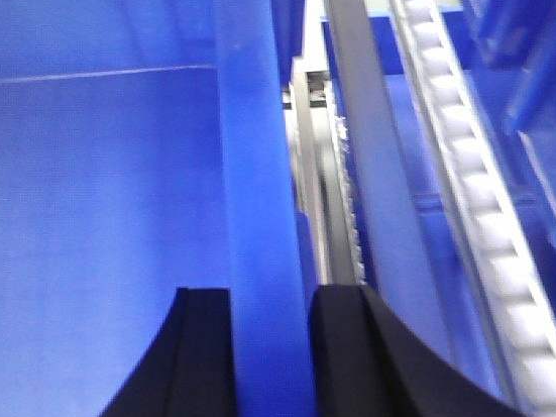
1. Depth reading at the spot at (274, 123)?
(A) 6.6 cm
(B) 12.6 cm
(B) 12.6 cm
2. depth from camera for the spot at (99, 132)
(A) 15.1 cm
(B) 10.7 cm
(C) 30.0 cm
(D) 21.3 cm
(C) 30.0 cm
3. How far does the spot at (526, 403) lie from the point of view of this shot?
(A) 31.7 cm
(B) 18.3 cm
(A) 31.7 cm
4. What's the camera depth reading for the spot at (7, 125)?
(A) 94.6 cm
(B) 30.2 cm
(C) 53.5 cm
(B) 30.2 cm
